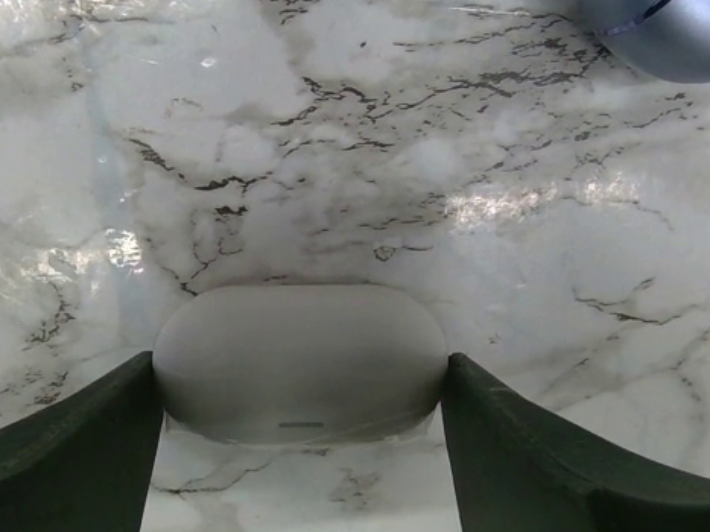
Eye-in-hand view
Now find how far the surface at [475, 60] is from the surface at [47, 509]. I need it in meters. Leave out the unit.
0.115
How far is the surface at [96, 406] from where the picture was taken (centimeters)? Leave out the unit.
10.1
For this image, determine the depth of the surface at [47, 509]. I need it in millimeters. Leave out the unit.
82
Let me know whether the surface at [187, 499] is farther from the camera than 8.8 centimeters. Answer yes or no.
yes
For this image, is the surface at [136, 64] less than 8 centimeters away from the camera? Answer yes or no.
no
